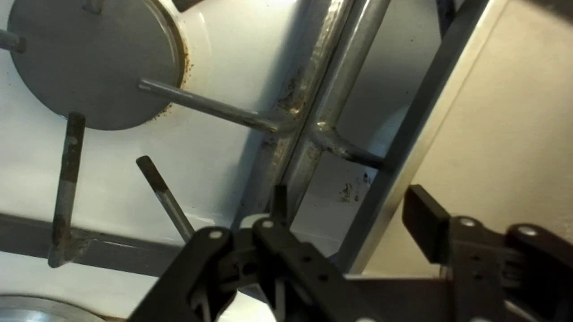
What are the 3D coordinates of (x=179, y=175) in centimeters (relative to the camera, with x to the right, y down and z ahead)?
(-7.3, 0.8, 21.8)

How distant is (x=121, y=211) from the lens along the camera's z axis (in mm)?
222

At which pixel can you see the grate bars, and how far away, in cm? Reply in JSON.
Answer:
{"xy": [286, 112], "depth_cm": 19.0}

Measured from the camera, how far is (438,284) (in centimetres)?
9.4

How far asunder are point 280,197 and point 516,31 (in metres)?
0.141

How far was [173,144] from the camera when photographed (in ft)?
0.685

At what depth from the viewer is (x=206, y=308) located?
0.308 feet

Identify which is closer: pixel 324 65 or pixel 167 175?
pixel 324 65

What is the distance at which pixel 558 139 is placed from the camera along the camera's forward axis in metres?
0.188

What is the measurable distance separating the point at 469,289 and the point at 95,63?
0.185 m

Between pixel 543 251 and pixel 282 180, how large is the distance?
0.444 ft

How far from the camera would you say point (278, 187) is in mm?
156

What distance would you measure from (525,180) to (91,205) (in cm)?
27.3

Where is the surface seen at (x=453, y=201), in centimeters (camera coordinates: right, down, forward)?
(9.7, 2.3, 19.4)

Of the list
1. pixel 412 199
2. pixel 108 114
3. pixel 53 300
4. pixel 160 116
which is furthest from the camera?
pixel 53 300

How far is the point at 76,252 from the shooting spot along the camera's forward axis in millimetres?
204

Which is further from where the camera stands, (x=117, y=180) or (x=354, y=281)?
(x=117, y=180)

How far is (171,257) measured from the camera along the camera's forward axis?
0.229 metres
